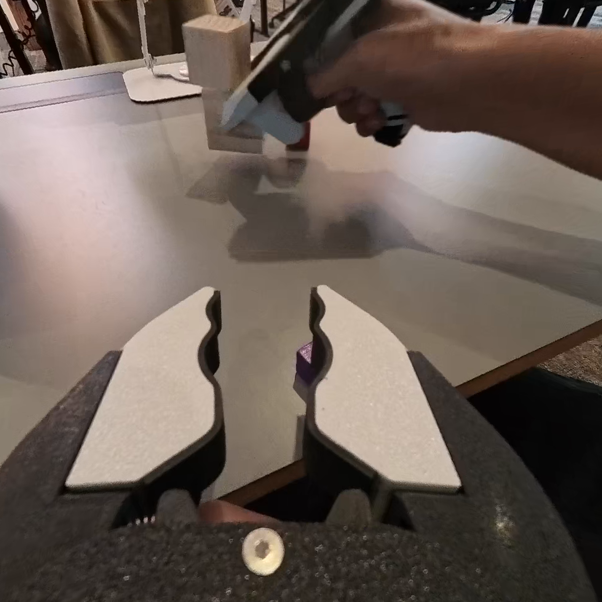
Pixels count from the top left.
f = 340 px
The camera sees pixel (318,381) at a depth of 8.5 cm.
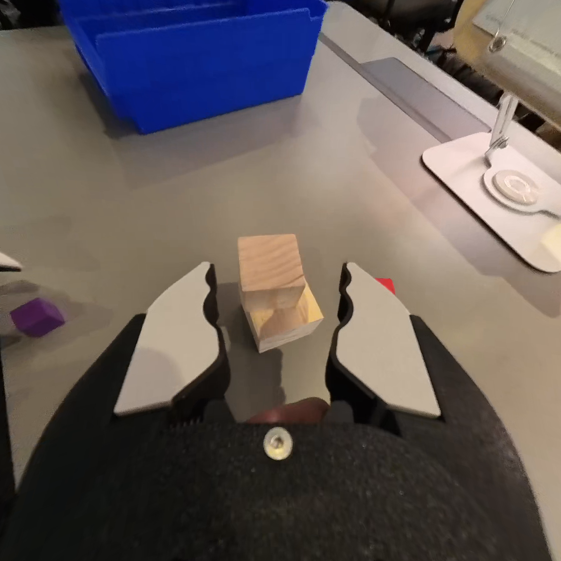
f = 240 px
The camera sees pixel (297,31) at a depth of 30.4 cm.
